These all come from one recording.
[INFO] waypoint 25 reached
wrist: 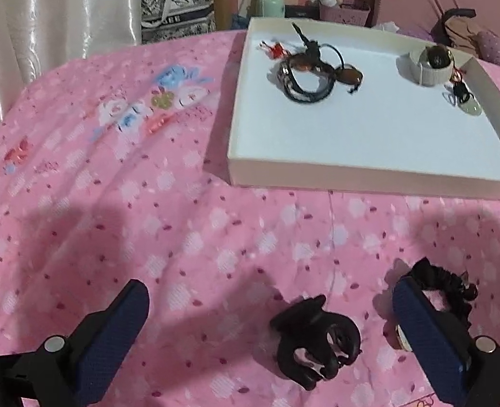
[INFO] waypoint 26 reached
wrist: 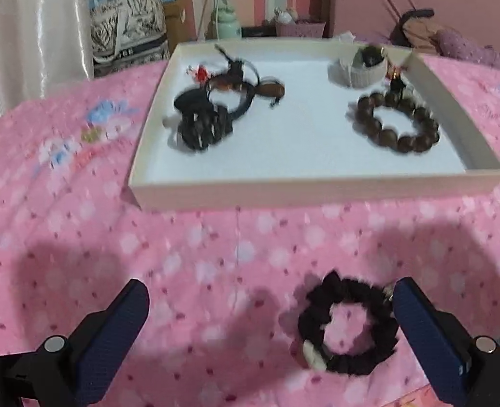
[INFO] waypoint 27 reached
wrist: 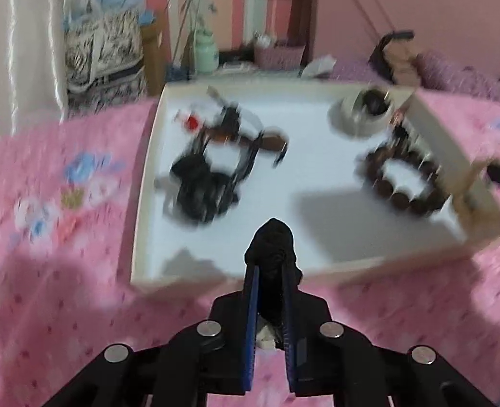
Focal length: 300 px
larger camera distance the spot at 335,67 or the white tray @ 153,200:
The spot at 335,67
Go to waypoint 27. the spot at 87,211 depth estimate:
234 millimetres
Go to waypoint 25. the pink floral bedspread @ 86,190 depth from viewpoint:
221 millimetres
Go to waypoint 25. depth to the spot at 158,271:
194 millimetres
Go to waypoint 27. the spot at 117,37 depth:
599 millimetres
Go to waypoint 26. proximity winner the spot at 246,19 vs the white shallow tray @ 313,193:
The white shallow tray @ 313,193
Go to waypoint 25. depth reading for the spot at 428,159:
244 millimetres
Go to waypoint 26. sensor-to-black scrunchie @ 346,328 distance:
172 millimetres
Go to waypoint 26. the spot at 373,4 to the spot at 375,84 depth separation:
573 millimetres
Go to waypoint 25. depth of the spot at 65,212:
210 millimetres
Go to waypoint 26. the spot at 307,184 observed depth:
207 millimetres
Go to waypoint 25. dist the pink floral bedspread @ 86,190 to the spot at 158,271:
96 millimetres
